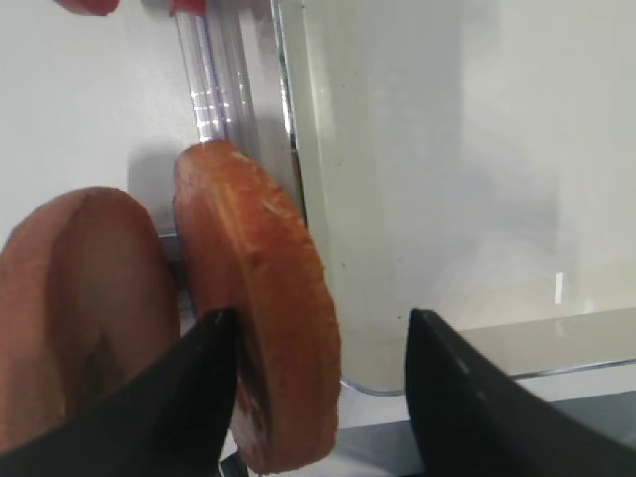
<question>How far back from the lens is the tray wall near column 427, row 199 in cm?</question>
<answer>Maybe 19.3 cm.</answer>
<question>In this picture, how far from the camera is the spot at column 383, row 260 in cm?</question>
<answer>It's roughly 20.0 cm from the lens.</answer>
<question>I need the depth offset of the spot at column 345, row 132 relative to the spot at column 301, row 235, please. Use cm.</question>
<answer>by 7.6 cm</answer>
